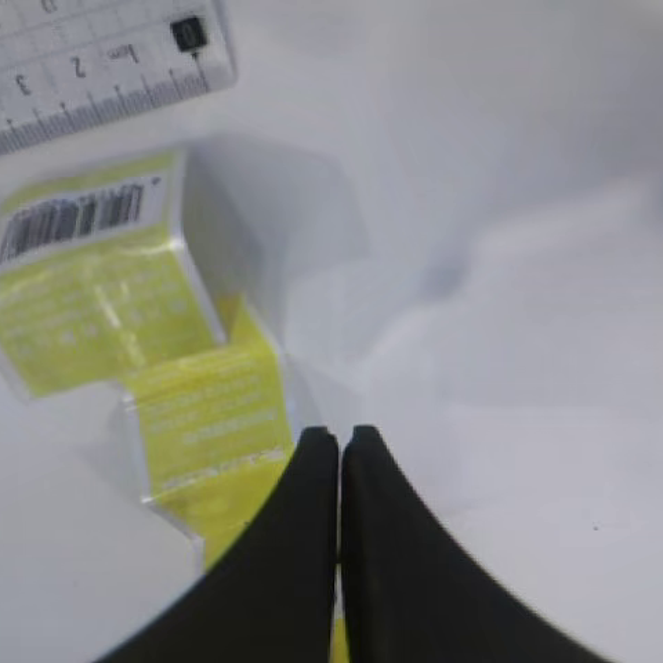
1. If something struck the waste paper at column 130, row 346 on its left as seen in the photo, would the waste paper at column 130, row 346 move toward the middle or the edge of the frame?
the middle
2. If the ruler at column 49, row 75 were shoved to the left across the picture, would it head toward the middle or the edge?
the edge
